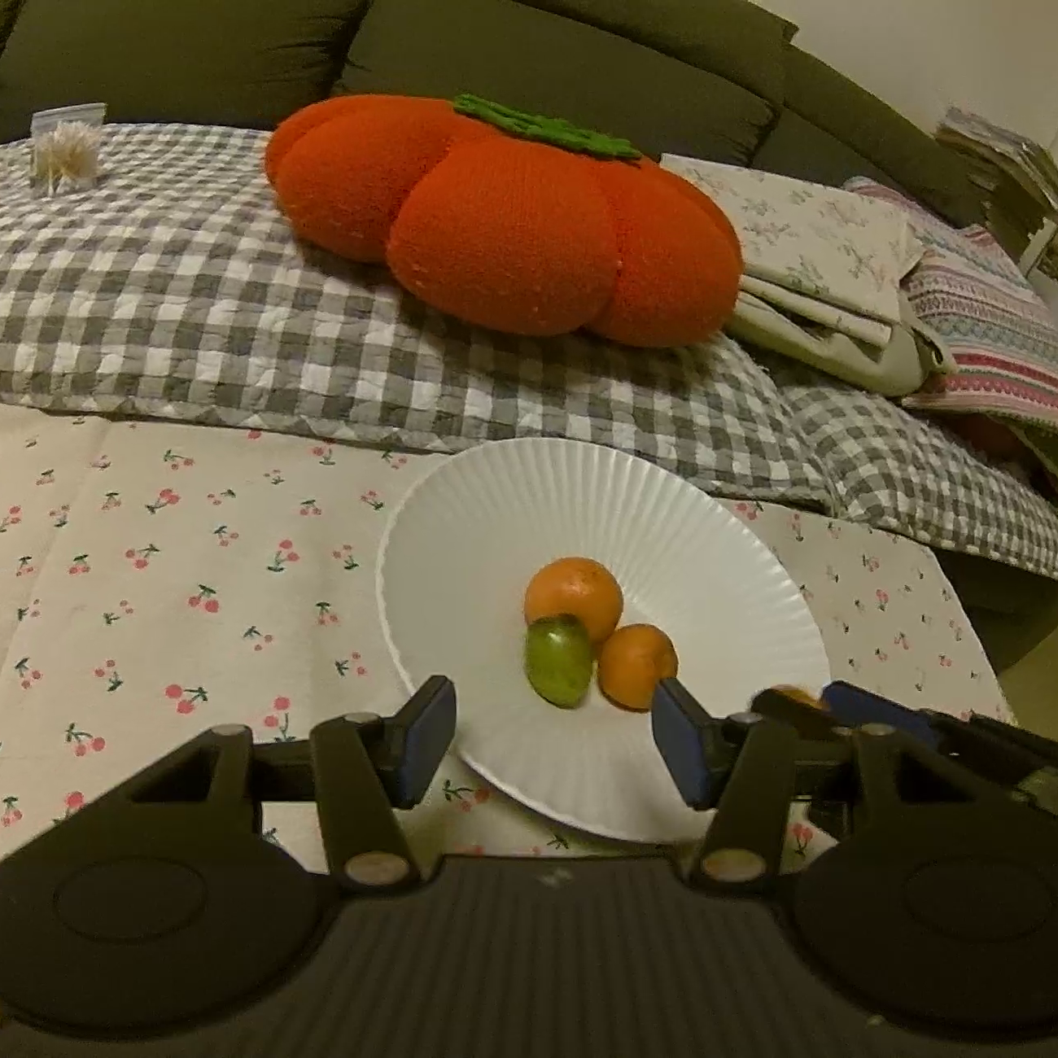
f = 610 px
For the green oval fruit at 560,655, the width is 3cm.
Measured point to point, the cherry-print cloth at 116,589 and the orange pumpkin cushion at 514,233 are 26cm apart.
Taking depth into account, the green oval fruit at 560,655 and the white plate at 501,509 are 9cm apart.
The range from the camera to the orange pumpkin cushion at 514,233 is 29cm.
